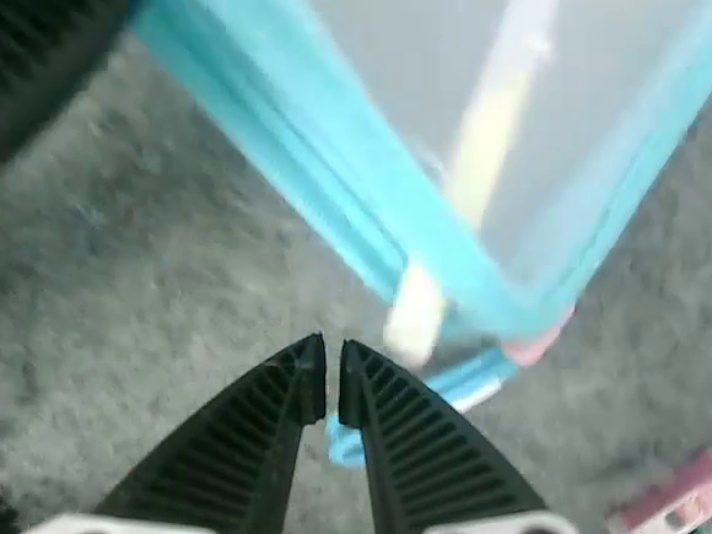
Operator: What's the z-distance of the pouch at pixel 474,378 from the camera? Report lengths in millimeters.
Robot: Maybe 220 mm.
Operator: Distance of the eraser at pixel 678,495 from the lens? Report lengths in millimeters.
Robot: Estimated at 237 mm.
Operator: Which lies at a shorter distance from the camera: the point at 667,484 or the point at 453,129?
Robot: The point at 453,129 is closer to the camera.
Operator: Which is the far one, the point at 507,429 or the point at 643,69?
Robot: My answer is the point at 507,429.
Operator: Tell me the distance from the viewpoint to the point at 690,190. Report lengths in millimeters.
Robot: About 217 mm.
Operator: Could you check if the point at 74,298 is closer to the camera than 140 mm? Answer yes or no.
Robot: No
Operator: Let me check the distance from the eraser at pixel 678,495 to the point at 507,429. Report lengths in millimeters.
Robot: roughly 80 mm
Operator: Find the distance between the point at 205,211 and the camera. Report lengths in millimeters.
Robot: Depth: 213 mm.
